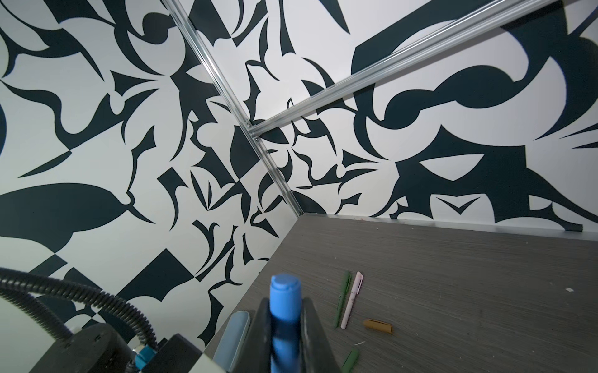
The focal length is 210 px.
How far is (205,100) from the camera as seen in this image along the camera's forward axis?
2.442ft

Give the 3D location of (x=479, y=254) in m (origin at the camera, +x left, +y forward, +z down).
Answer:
(-0.418, 0.450, 0.132)

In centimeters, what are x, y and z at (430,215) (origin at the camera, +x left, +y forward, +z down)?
(-40.9, 58.7, 7.2)

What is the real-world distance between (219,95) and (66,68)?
1.305 feet

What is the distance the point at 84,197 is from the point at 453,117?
2.889ft

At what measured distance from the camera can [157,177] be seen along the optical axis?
643mm

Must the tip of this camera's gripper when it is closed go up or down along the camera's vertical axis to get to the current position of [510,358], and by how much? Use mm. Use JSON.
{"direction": "down", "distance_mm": 193}

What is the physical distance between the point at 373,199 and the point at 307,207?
32.8 centimetres

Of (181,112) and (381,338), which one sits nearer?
(381,338)

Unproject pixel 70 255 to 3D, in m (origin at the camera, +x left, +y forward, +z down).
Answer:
(0.532, 0.519, 0.156)

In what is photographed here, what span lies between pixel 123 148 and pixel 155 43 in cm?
32.8

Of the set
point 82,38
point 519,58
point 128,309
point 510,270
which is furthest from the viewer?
point 82,38

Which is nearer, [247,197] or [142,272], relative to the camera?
[142,272]

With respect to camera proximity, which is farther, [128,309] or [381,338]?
[381,338]

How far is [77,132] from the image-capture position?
53.3 cm

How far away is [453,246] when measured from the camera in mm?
489

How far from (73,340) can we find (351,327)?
0.47 m

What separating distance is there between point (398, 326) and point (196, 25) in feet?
3.16

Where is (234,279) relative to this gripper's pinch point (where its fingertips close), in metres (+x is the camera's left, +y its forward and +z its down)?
(0.192, 0.700, 0.274)

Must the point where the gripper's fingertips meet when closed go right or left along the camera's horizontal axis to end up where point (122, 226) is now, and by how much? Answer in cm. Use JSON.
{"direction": "left", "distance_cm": 45.4}

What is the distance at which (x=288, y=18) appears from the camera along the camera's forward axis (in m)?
0.50

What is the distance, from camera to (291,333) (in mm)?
81

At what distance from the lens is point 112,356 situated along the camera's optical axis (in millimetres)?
173

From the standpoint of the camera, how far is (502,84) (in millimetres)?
357

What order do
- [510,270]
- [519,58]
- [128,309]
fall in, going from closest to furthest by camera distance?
[128,309], [519,58], [510,270]

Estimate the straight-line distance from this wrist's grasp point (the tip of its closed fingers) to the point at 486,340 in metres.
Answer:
0.46

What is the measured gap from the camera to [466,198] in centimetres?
50.2
